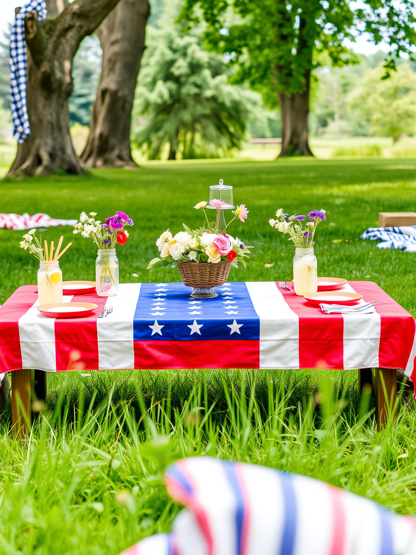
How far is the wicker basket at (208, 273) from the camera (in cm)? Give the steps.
Edges: (178, 268), (231, 266)
Actual span ~ 24.5 cm
Apparent span = sqrt((231 - 178)**2 + (268 - 266)**2) = 53 px
Focal length ~ 670 px
Distance from the camera = focal length * actual span / apparent span = 670 * 24.5 / 53 = 309.7 cm
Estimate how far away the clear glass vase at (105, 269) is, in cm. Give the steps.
Edges: (107, 249), (107, 296)
Actual span ~ 22.2 cm
Apparent span = 296 - 249 = 47 px
Distance from the camera = focal length * actual span / apparent span = 670 * 22.2 / 47 = 316.5 cm
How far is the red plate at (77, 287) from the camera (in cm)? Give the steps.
Edges: (62, 288), (95, 287)
Actual span ~ 16.5 cm
Apparent span = sqrt((95 - 62)**2 + (288 - 287)**2) = 33 px
Distance from the camera = focal length * actual span / apparent span = 670 * 16.5 / 33 = 335.0 cm
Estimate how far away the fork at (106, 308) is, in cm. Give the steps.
Edges: (108, 296), (98, 317)
Actual span ~ 10.1 cm
Apparent span = sqrt((108 - 98)**2 + (317 - 296)**2) = 23 px
Distance from the camera = focal length * actual span / apparent span = 670 * 10.1 / 23 = 294.2 cm
